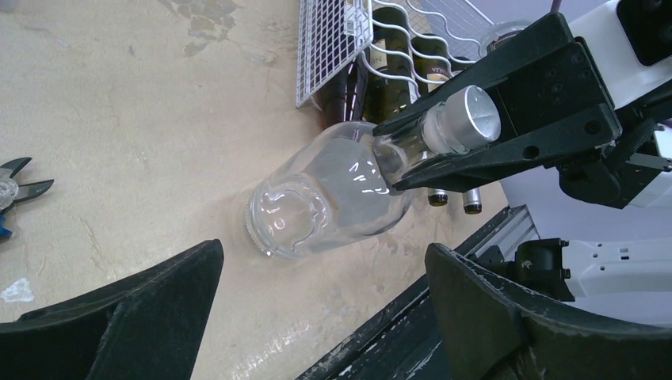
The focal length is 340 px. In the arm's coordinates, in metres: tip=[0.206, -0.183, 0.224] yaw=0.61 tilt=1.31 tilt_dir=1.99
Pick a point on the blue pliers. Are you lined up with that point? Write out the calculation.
Blue pliers: pixel (17, 193)
Spot straight below the gripper: (189, 294)
Gap right in the picture ~ -0.134 m
Gap up in the picture ~ 0.057 m
Picture right, in the arm's axes = (cos(yaw), sin(yaw)) = (cos(0.61), sin(0.61)) = (0.820, 0.573)
Picture up, in the arm's axes = (-sin(yaw), cos(yaw)) = (-0.573, 0.820)
Move = gap right * picture right + gap up * picture up = -0.134 * (0.820, 0.573) + 0.057 * (-0.573, 0.820) = (-0.143, -0.030) m
Target = tip + move = (0.206, -0.183) + (-0.143, -0.030) = (0.063, -0.213) m
Distance to move = sqrt((-0.143)**2 + (-0.030)**2) = 0.146 m
Lined up (within 0.02 m)? 0.146 >= 0.02, so no
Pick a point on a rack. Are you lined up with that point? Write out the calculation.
Rack: pixel (337, 21)
Spot straight below the gripper: (189, 294)
Gap right in the picture ~ 0.088 m
Gap up in the picture ~ 0.307 m
Picture right, in the arm's axes = (cos(yaw), sin(yaw)) = (cos(0.61), sin(0.61)) = (0.820, 0.573)
Picture up, in the arm's axes = (-sin(yaw), cos(yaw)) = (-0.573, 0.820)
Move = gap right * picture right + gap up * picture up = 0.088 * (0.820, 0.573) + 0.307 * (-0.573, 0.820) = (-0.104, 0.302) m
Target = tip + move = (0.206, -0.183) + (-0.104, 0.302) = (0.102, 0.119) m
Distance to move = sqrt((-0.104)**2 + 0.302**2) = 0.319 m
Lined up (within 0.02 m)? 0.319 >= 0.02, so no
